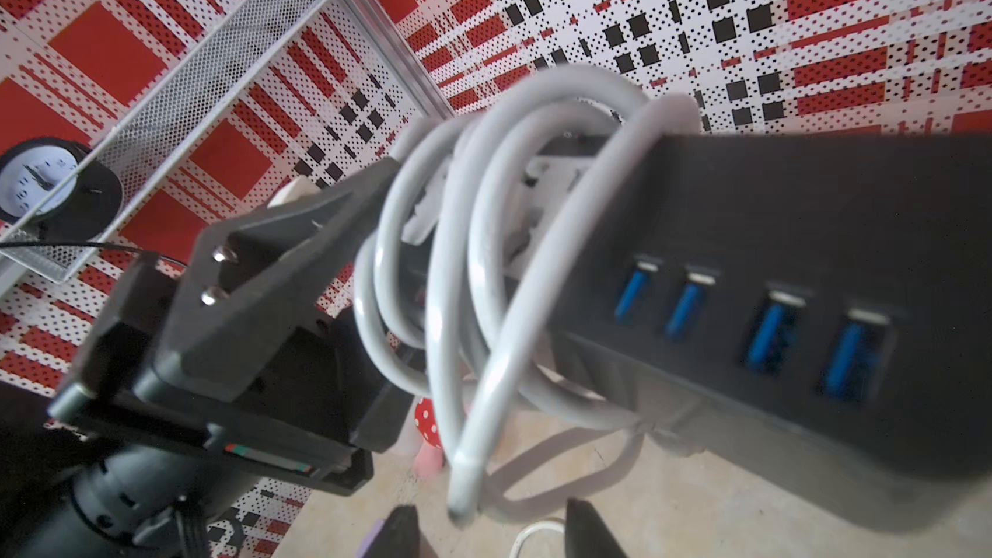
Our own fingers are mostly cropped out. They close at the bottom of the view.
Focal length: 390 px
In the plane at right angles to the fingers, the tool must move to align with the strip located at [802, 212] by 2 in to the right and 3 in up.
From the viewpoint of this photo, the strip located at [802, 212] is 2 in away.
